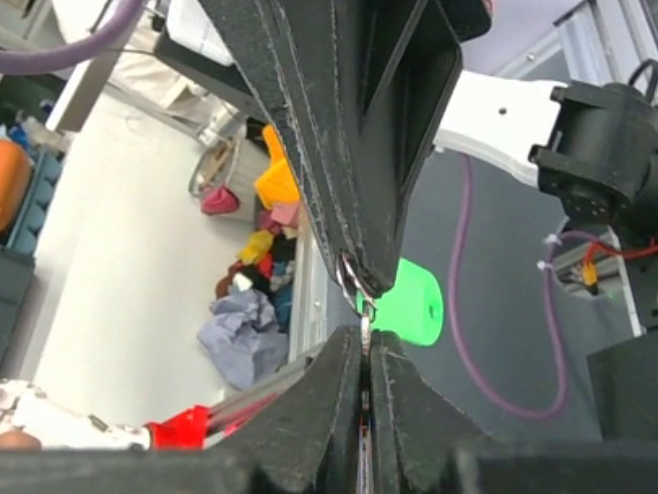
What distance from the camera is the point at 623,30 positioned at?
0.62 meters

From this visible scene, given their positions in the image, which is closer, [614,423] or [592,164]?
[592,164]

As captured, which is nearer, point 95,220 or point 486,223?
point 486,223

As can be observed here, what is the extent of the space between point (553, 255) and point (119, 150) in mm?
2444

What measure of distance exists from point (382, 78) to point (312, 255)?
31.49 inches

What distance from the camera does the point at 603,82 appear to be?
617 millimetres

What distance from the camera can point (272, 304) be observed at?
2565mm

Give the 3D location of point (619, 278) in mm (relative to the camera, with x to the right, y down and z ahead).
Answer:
(244, 26, 518)

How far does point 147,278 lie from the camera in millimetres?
2535

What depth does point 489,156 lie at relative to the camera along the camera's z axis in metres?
0.46

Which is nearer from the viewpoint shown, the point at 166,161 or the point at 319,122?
the point at 319,122

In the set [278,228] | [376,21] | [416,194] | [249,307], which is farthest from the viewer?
[278,228]

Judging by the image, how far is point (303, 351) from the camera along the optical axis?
2.875ft

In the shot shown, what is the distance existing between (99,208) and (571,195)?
7.745ft

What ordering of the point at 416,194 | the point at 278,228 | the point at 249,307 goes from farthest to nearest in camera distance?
the point at 278,228 → the point at 249,307 → the point at 416,194

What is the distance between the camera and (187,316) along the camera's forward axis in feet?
8.41

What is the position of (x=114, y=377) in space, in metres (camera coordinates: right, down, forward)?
(-0.744, 0.456, 2.278)

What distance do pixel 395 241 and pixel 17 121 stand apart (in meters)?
2.99

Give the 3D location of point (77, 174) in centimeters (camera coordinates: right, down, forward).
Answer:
(-97.5, -28.1, 256.8)

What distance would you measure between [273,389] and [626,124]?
588 millimetres

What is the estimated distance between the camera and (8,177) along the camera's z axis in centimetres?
229.3

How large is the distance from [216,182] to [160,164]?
279 mm

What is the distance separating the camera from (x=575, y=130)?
42.7cm
